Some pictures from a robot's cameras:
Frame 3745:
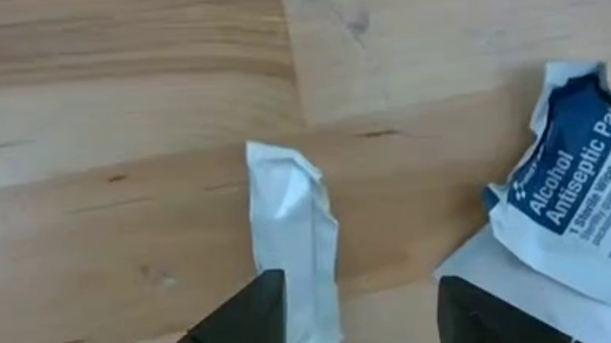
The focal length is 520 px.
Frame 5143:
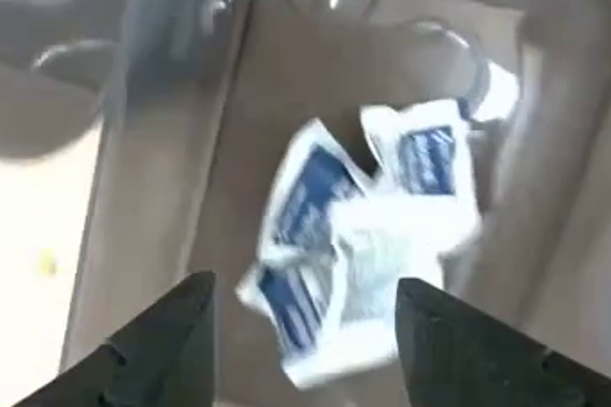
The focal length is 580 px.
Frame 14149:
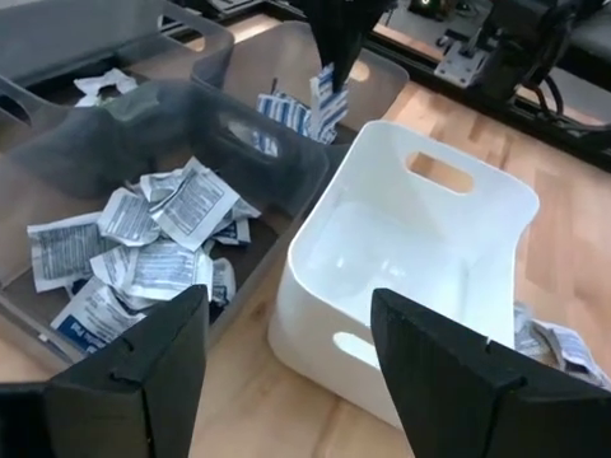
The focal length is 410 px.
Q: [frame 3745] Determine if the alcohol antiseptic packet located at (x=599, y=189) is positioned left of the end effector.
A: No
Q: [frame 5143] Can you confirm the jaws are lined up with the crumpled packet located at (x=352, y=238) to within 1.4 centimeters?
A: No
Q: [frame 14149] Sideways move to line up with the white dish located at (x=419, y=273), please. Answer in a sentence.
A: The lateral offset of the white dish located at (x=419, y=273) from the gripper fingertips is 12.9 centimeters to the right.
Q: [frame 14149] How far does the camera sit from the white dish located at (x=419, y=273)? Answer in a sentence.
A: The distance from the camera to the white dish located at (x=419, y=273) comes out to 35.4 centimeters.
